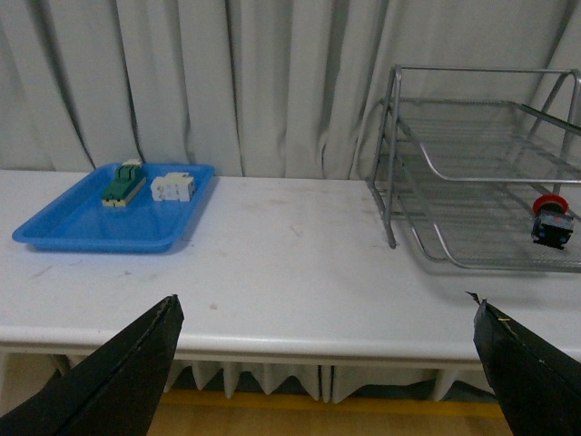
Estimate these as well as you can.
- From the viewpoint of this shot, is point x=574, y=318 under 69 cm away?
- yes
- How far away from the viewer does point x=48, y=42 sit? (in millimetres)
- ~679 mm
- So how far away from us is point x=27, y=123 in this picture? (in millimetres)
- ~773 mm
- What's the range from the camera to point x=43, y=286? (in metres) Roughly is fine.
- ~0.50 m
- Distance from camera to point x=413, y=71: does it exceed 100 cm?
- no
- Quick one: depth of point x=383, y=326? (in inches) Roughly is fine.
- ~17 in
